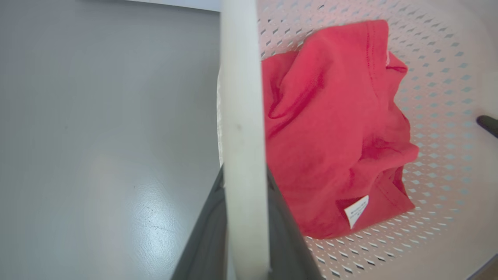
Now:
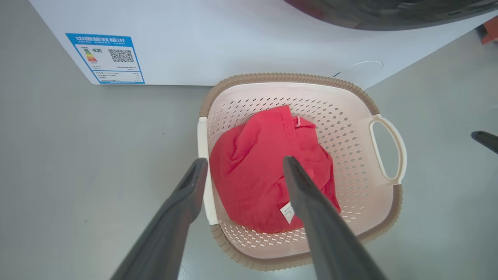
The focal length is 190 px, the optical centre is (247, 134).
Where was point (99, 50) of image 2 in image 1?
out of view
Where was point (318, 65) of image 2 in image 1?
out of view
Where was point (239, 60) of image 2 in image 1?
out of view
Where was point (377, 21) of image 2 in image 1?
out of view
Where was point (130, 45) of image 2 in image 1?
out of view
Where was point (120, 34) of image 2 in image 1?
out of view
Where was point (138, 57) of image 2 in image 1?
out of view
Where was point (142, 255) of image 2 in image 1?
on the gripper
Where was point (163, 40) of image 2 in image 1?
out of view
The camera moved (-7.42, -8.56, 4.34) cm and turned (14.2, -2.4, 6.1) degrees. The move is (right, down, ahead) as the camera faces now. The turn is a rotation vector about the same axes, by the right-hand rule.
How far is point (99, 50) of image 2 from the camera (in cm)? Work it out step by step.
Same point in image 1: out of view, so can't triangulate
Depth: about 23.2 cm
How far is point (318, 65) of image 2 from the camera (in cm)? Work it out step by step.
Same point in image 1: out of view, so can't triangulate
Depth: about 33.4 cm
